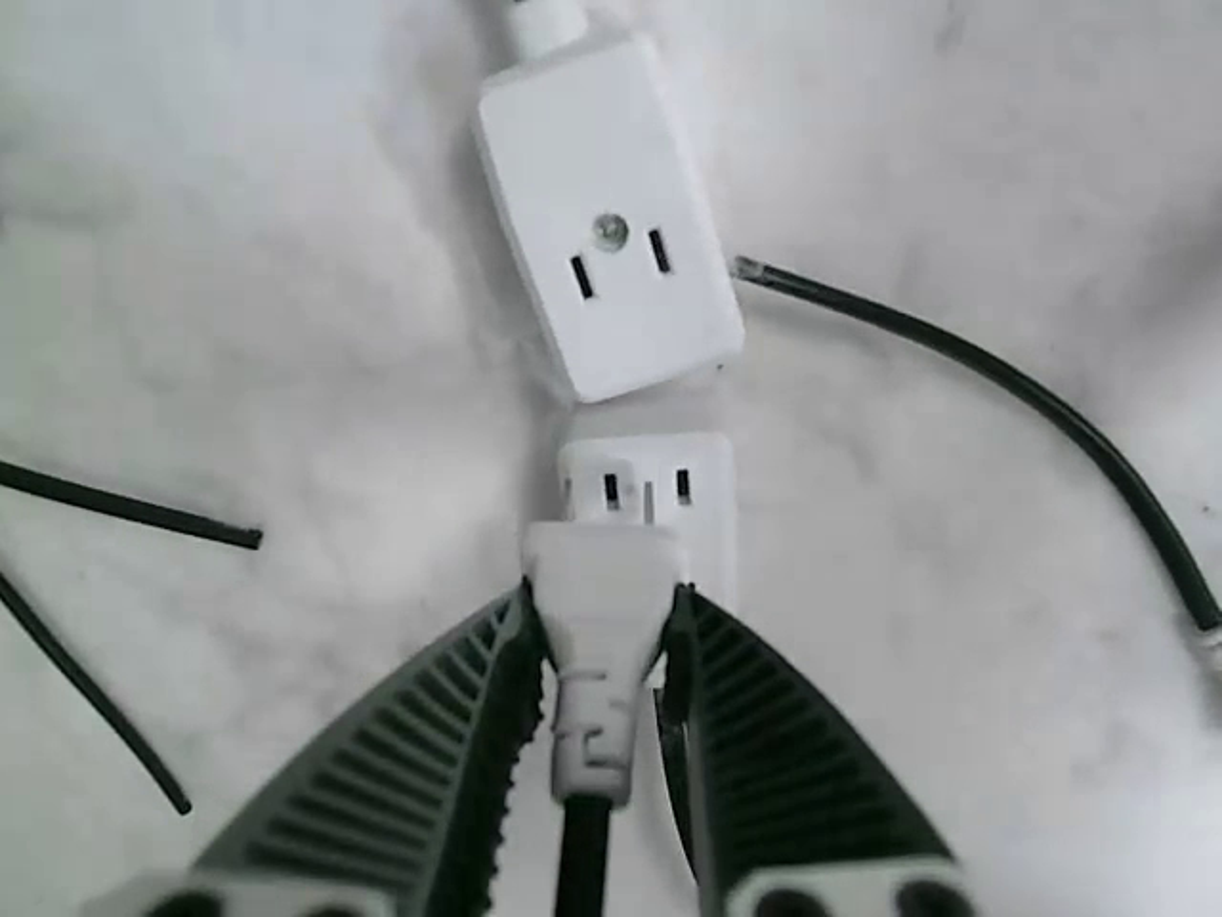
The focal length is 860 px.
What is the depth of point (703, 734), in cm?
9.9
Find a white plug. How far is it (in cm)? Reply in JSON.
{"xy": [602, 574], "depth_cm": 12.4}
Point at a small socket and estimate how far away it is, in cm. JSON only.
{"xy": [703, 503], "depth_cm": 15.2}
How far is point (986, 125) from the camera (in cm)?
13.9
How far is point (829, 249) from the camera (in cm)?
14.8
